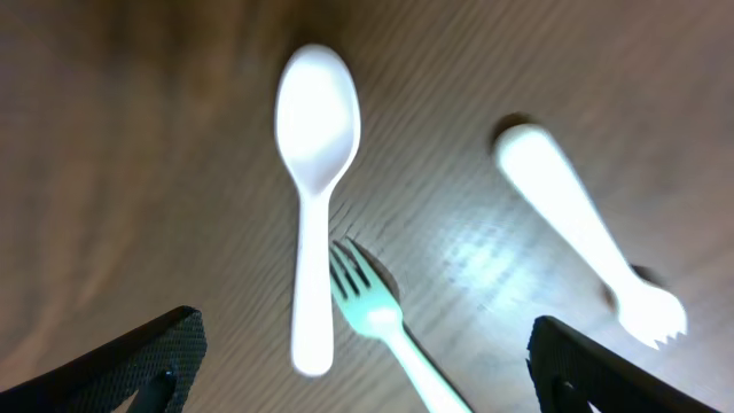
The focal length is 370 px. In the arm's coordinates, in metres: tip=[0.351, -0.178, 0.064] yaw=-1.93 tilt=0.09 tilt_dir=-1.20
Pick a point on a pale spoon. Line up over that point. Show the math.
Pale spoon: pixel (315, 126)
Spot straight below the gripper: (352, 222)
Offset right in the picture ≈ -0.014 m
Offset up in the picture ≈ 0.044 m
Picture right, in the arm's axes = (cos(yaw), sin(yaw)) = (cos(-1.93), sin(-1.93)) = (-0.352, -0.936)
Picture up, in the arm's axes = (-sin(yaw), cos(yaw)) = (0.936, -0.352)
Move = offset right × picture right + offset up × picture up = -0.014 × (-0.352, -0.936) + 0.044 × (0.936, -0.352) = (0.046, -0.002) m
New position = tip + move = (0.351, -0.178) + (0.046, -0.002) = (0.397, -0.180) m
Distance to move = √(0.046² + (-0.002)²) = 0.046 m
Lined up already (within 0.02 m)? 0.046 ≥ 0.02, so no
